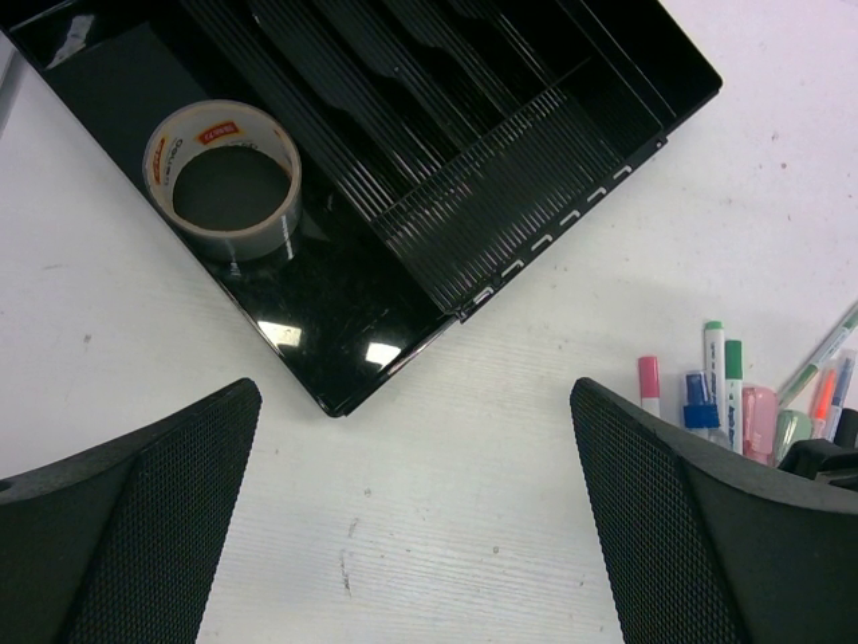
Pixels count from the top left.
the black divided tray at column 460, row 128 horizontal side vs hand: Right
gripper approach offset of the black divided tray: 27.1 cm
